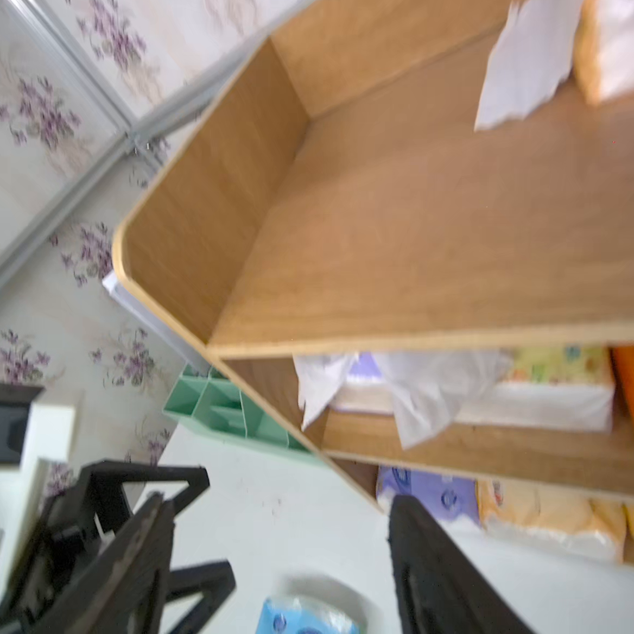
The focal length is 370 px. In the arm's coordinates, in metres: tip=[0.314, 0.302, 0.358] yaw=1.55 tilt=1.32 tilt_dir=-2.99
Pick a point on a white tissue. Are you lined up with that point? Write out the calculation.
White tissue: pixel (529, 60)
Spot straight below the gripper: (339, 556)
Gap right in the picture ≈ 0.147 m
Gap up in the picture ≈ 0.200 m
Picture right, in the arm's axes = (cos(yaw), sin(yaw)) = (cos(1.55), sin(1.55)) = (0.021, 1.000)
Picture up, in the arm's axes = (-sin(yaw), cos(yaw)) = (-1.000, 0.021)
Move = gap right * picture right + gap up * picture up = 0.147 * (0.021, 1.000) + 0.200 * (-1.000, 0.021) = (-0.197, 0.151) m
Target = tip + move = (0.314, 0.302) + (-0.197, 0.151) = (0.117, 0.453) m
Length of the move = sqrt((-0.197)^2 + 0.151^2) = 0.248 m
Lined up (within 0.02 m)? 0.248 >= 0.02, so no
